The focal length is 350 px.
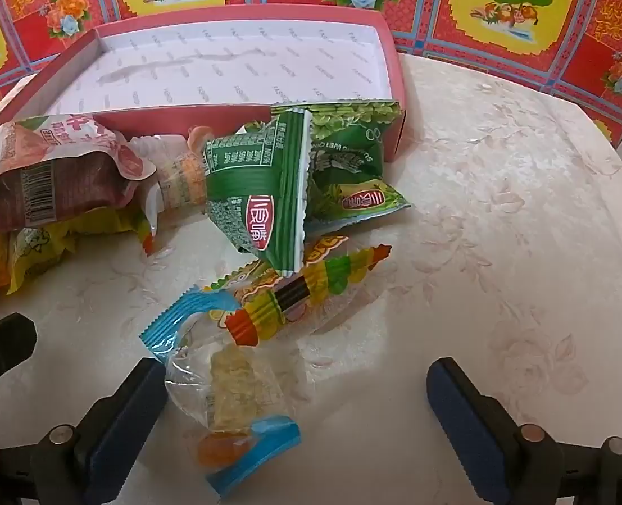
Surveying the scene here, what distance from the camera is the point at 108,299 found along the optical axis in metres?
0.13

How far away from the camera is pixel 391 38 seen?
0.20 m

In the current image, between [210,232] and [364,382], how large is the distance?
8.9cm

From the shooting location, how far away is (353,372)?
11.6 cm

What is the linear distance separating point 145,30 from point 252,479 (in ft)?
1.19

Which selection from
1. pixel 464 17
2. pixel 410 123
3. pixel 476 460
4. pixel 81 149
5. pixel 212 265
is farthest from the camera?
pixel 464 17

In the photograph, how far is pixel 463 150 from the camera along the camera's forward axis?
0.619ft

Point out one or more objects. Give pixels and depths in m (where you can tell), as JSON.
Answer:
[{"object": "striped candy pack", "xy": [304, 294], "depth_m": 0.094}, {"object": "table", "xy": [552, 283], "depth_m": 0.139}, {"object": "empty pink box", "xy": [389, 58], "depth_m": 0.203}, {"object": "clear blue-edged candy bag", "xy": [231, 395]}]

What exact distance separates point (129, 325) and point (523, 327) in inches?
6.47

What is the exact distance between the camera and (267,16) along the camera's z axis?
25.4 centimetres

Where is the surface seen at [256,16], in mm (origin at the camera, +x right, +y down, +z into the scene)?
(-46, -212, 254)

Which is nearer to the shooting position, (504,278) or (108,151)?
(108,151)

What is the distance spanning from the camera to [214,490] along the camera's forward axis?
91 millimetres

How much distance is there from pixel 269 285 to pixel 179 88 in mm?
195

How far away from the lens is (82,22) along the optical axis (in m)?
0.24

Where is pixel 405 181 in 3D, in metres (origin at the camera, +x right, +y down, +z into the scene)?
(0.048, -0.037, 0.170)

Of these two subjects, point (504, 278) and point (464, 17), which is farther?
point (464, 17)

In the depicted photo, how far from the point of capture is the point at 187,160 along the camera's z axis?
0.464 feet
